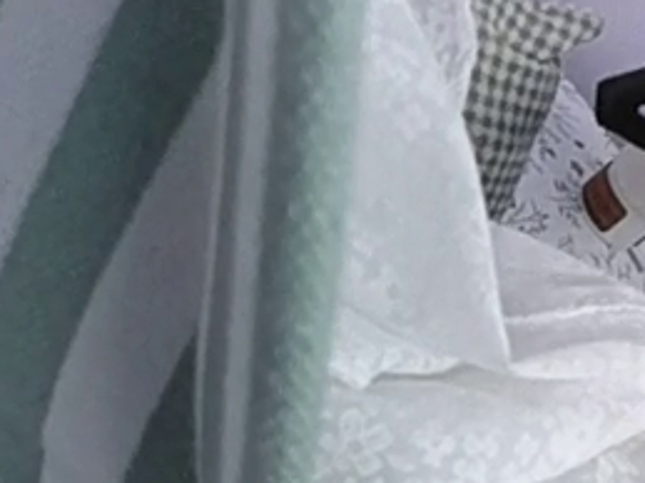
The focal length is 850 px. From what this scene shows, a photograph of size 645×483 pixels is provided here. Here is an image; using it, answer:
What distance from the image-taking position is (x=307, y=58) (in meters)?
0.058

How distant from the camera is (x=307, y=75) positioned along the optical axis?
58 mm

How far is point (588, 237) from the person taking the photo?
664mm

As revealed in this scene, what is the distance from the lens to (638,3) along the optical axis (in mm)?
795

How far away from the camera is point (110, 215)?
0.083 metres

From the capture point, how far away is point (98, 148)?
0.265 feet

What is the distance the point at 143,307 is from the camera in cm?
8.5

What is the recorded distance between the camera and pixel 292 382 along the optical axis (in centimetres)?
6.4

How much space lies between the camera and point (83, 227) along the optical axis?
0.278ft
